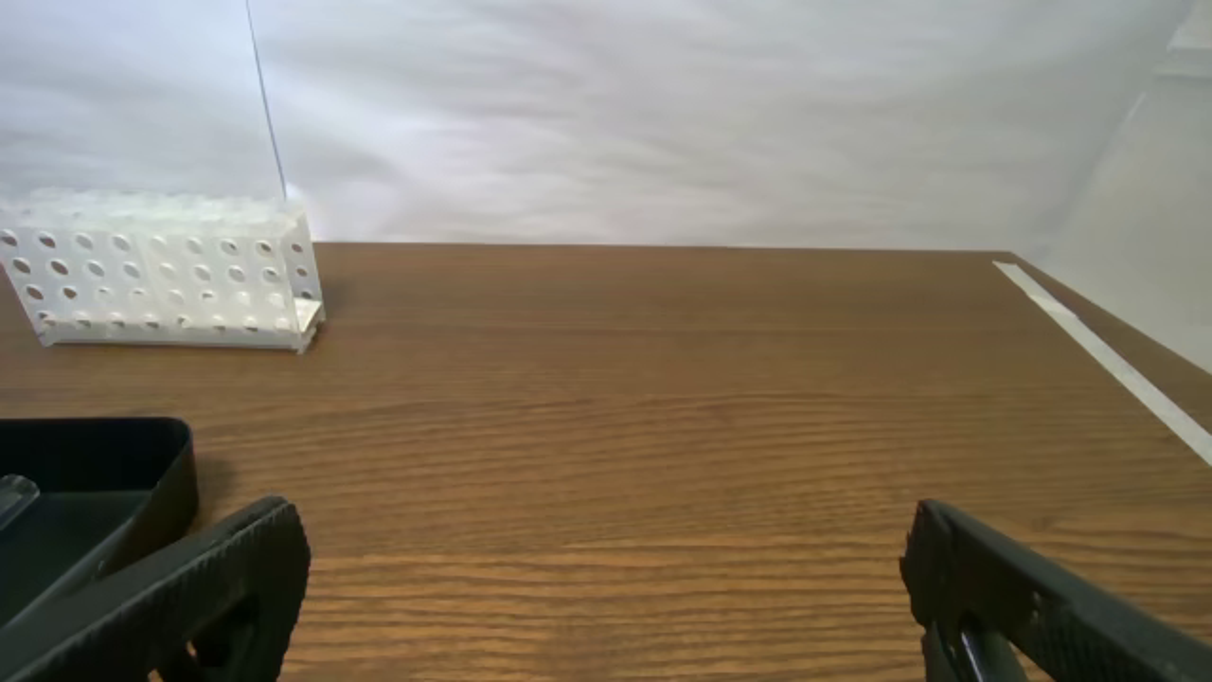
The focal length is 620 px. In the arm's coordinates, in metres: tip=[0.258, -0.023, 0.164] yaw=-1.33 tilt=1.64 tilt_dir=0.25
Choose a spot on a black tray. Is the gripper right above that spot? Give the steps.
Black tray: pixel (106, 466)
Where the gripper would land: below the image
Error right in the image ≈ -0.252 m
Error up in the image ≈ 0.146 m
Image right, in the arm's axes = (cos(yaw), sin(yaw)) = (cos(-1.33), sin(-1.33)) = (0.238, -0.971)
Image up, in the arm's axes = (-sin(yaw), cos(yaw)) = (0.971, 0.238)
Move = error right * image right + error up * image up = -0.252 * (0.238, -0.971) + 0.146 * (0.971, 0.238) = (0.082, 0.279) m
New position = tip + move = (0.258, -0.023) + (0.082, 0.279) = (0.340, 0.256) m
Length of the move = sqrt(0.082^2 + 0.279^2) = 0.291 m
Lined up (within 0.02 m)? 0.291 >= 0.02, so no
